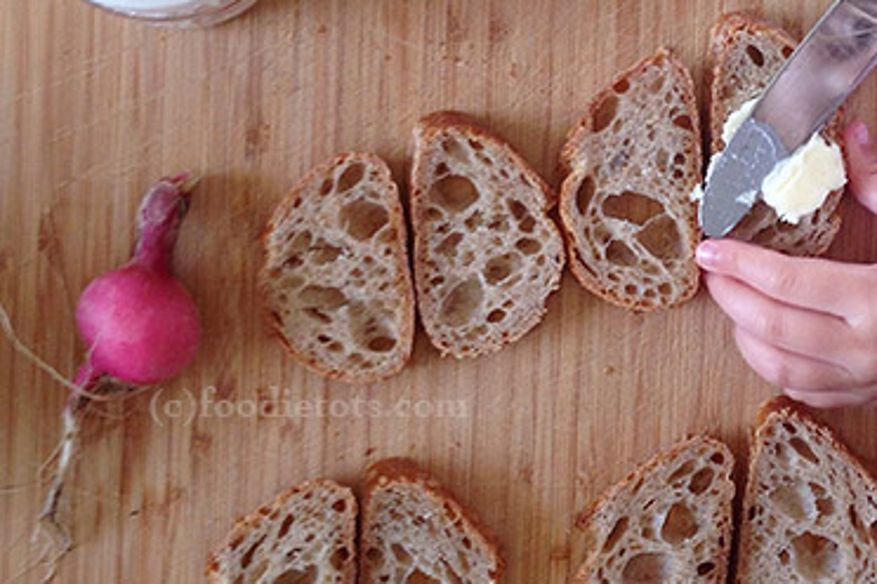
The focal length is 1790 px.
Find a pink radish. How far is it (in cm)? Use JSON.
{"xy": [128, 330], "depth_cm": 45.2}
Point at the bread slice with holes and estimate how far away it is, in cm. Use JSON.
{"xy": [802, 561], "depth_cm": 49.6}
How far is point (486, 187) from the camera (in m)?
0.476
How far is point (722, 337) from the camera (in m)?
0.491
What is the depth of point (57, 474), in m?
0.471
